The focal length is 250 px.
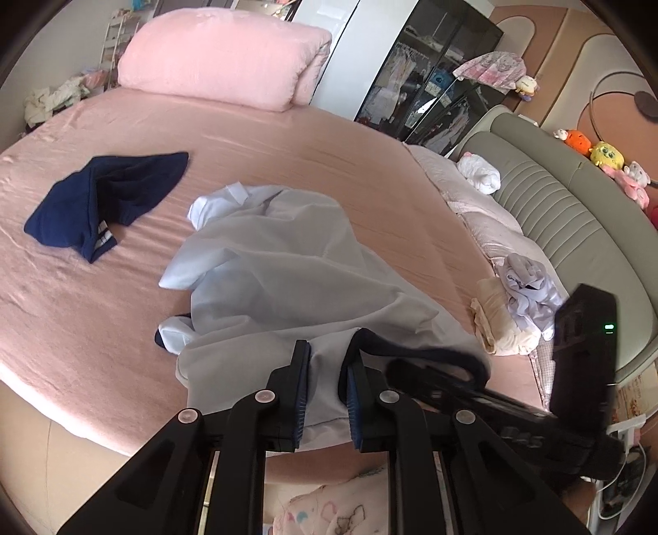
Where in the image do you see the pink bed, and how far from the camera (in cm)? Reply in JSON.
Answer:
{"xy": [288, 157], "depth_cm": 50.1}

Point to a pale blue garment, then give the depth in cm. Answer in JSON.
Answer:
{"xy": [280, 264], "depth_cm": 15.7}

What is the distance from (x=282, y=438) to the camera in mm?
61

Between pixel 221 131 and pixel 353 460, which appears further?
pixel 221 131

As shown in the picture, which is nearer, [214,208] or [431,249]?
[214,208]

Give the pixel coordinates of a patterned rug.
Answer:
(329, 506)

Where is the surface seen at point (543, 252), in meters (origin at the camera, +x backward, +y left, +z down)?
(-0.660, -0.786, -0.113)

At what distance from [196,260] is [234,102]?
77.4 cm

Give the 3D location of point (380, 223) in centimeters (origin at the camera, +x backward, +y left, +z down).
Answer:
(-45.0, -10.2, -11.0)

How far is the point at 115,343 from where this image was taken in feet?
0.501

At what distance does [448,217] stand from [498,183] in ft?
1.677

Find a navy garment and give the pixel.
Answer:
(103, 198)

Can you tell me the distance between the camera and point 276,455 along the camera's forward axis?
0.162 metres

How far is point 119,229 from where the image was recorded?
0.722ft

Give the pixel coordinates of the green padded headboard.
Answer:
(576, 214)

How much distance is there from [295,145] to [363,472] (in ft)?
2.091

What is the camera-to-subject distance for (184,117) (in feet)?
1.605

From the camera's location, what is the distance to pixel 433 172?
0.883m

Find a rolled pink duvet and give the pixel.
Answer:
(222,54)

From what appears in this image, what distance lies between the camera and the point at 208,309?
158 mm

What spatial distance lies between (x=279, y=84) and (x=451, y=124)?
173.0 centimetres

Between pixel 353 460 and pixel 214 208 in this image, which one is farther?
pixel 214 208

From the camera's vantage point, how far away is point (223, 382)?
0.397ft
